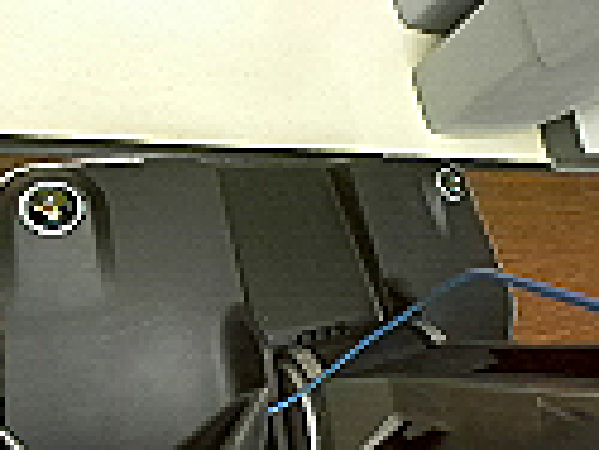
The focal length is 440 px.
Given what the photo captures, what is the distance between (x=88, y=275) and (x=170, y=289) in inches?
3.07

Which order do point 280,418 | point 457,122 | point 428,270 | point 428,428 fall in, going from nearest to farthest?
point 428,428, point 280,418, point 428,270, point 457,122

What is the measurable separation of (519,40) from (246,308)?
0.71 m

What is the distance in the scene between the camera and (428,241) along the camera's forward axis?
0.63 metres

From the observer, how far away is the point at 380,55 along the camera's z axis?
3.358ft

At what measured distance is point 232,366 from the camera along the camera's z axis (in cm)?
45.7

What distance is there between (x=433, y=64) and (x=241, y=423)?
1017 millimetres

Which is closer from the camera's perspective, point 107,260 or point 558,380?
point 558,380

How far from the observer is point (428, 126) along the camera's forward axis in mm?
1002

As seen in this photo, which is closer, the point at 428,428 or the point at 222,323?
the point at 428,428

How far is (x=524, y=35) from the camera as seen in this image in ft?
2.57

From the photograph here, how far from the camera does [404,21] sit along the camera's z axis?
1038 mm

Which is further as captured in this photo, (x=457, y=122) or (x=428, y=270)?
(x=457, y=122)

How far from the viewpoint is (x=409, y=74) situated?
103.1 centimetres

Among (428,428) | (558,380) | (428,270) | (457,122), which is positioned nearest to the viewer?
(558,380)

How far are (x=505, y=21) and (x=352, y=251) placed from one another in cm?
58.5

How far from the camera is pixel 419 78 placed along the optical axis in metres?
1.01

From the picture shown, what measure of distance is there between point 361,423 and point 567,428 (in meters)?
0.18

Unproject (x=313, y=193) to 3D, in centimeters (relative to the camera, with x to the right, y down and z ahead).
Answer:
(2.2, -4.5, 62.8)

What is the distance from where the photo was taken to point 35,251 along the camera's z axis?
1.423 feet

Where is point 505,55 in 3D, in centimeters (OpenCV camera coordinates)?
(40.2, -33.3, 82.1)

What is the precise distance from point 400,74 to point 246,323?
77.3 cm

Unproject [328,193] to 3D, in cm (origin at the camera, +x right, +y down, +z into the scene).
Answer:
(4.3, -4.6, 63.9)
